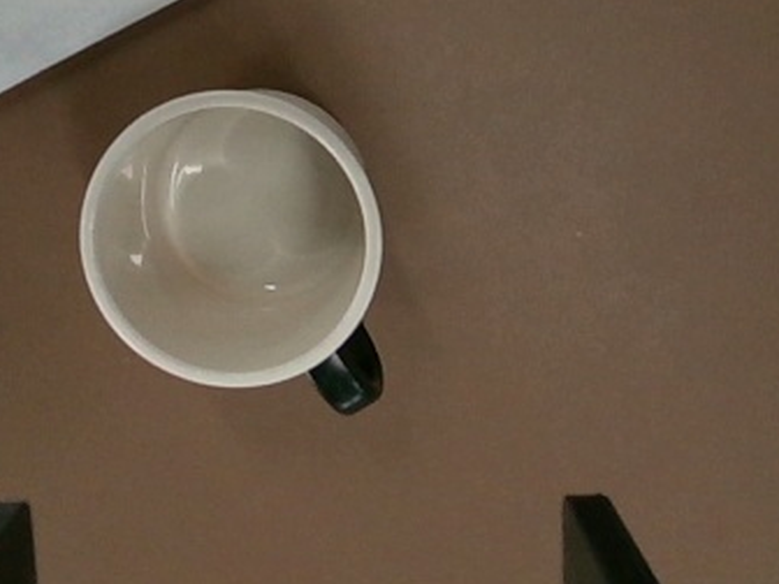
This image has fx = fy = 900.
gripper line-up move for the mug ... left 4.0 cm, up 2.6 cm
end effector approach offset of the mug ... 20.4 cm
